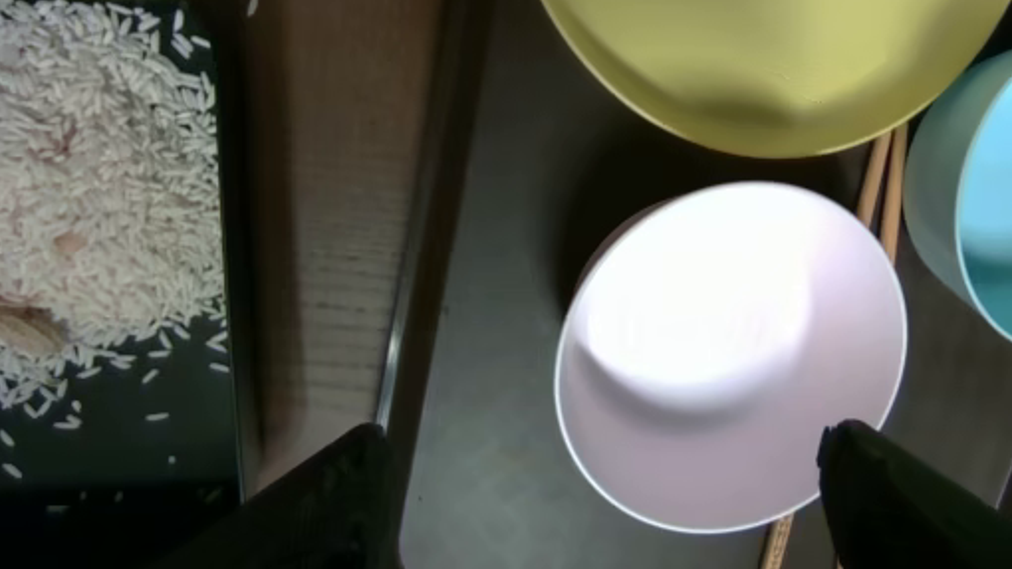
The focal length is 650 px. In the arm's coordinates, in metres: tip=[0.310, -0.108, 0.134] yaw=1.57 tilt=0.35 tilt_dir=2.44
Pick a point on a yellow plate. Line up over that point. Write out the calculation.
Yellow plate: at (778, 0)
Spot straight below the gripper: (510, 247)
Error right in the picture ≈ 0.096 m
Error up in the picture ≈ 0.088 m
Picture right, in the arm's axes = (cos(yaw), sin(yaw)) = (cos(1.57), sin(1.57)) = (0.001, 1.000)
Picture up, in the arm's axes = (-sin(yaw), cos(yaw)) = (-1.000, 0.001)
Move = error right * picture right + error up * picture up = 0.096 * (0.001, 1.000) + 0.088 * (-1.000, 0.001) = (-0.088, 0.096) m
Target = tip + move = (0.310, -0.108) + (-0.088, 0.096) = (0.222, -0.012) m
Distance to move = sqrt((-0.088)^2 + 0.096^2) = 0.130 m
Lined up before moving (within 0.02 m)? 0.130 >= 0.02, so no
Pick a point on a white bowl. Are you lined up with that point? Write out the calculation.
White bowl: at (733, 340)
Spot straight below the gripper: (510, 247)
Error right in the picture ≈ 0.086 m
Error up in the picture ≈ -0.040 m
Picture right, in the arm's axes = (cos(yaw), sin(yaw)) = (cos(1.57), sin(1.57)) = (0.001, 1.000)
Picture up, in the arm's axes = (-sin(yaw), cos(yaw)) = (-1.000, 0.001)
Move = error right * picture right + error up * picture up = 0.086 * (0.001, 1.000) + (-0.040) * (-1.000, 0.001) = (0.040, 0.086) m
Target = tip + move = (0.310, -0.108) + (0.040, 0.086) = (0.350, -0.022) m
Distance to move = sqrt(0.040^2 + 0.086^2) = 0.095 m
Lined up (within 0.02 m)? 0.095 >= 0.02, so no
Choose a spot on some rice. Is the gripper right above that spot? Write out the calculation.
Rice: at (90, 119)
Spot straight below the gripper: (510, 247)
Error right in the picture ≈ -0.125 m
Error up in the picture ≈ 0.046 m
Picture right, in the arm's axes = (cos(yaw), sin(yaw)) = (cos(1.57), sin(1.57)) = (0.001, 1.000)
Picture up, in the arm's axes = (-sin(yaw), cos(yaw)) = (-1.000, 0.001)
Move = error right * picture right + error up * picture up = -0.125 * (0.001, 1.000) + 0.046 * (-1.000, 0.001) = (-0.046, -0.125) m
Target = tip + move = (0.310, -0.108) + (-0.046, -0.125) = (0.264, -0.233) m
Distance to move = sqrt((-0.046)^2 + (-0.125)^2) = 0.133 m
Lined up (within 0.02 m)? 0.133 >= 0.02, so no
